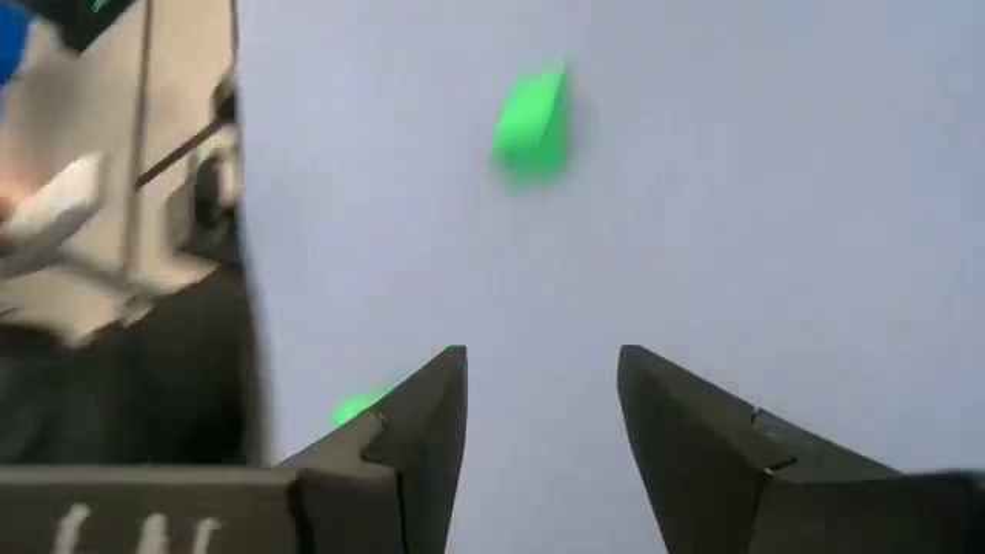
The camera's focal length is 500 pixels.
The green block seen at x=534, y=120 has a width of 0.037 m.
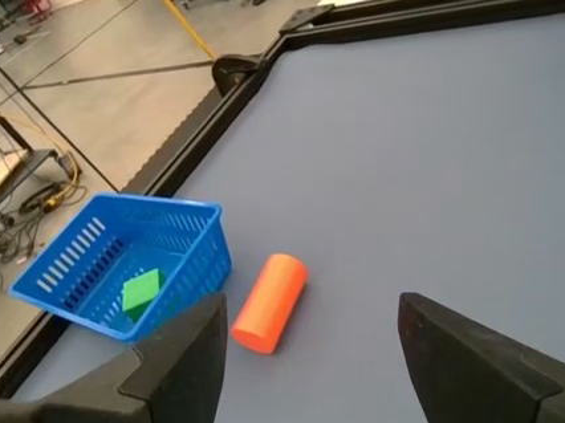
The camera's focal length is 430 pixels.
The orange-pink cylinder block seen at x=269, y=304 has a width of 0.031 m.
